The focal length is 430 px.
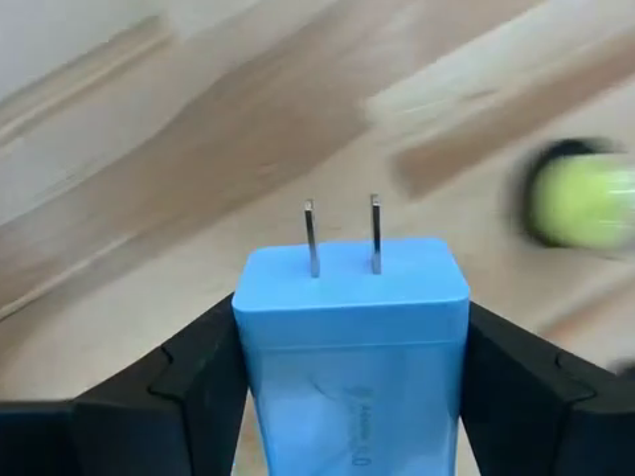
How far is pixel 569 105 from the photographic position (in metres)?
0.173

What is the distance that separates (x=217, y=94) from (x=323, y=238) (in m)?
0.065

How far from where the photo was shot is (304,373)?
0.282 ft

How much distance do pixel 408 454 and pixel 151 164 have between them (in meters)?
0.117

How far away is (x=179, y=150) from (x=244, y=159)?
2.2 cm

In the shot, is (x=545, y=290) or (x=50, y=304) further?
(x=545, y=290)

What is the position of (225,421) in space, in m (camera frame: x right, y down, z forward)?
(-0.018, 0.035, 0.082)

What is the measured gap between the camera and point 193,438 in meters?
0.065

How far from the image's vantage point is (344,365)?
0.085m

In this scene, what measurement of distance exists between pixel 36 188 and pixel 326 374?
0.387 feet

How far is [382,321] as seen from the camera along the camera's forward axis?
0.080 metres

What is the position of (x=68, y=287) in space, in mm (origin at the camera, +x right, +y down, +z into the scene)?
(-90, 18, 151)

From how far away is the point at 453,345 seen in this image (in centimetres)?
8.2

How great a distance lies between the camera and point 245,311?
8.2 cm

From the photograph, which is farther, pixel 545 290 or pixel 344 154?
pixel 545 290

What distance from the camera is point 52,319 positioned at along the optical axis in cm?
15.3

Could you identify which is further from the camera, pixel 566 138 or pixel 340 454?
pixel 566 138

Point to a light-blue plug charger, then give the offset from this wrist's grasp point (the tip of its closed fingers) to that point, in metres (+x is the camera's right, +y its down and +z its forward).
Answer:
(353, 336), offset (0.001, -0.001, -0.028)
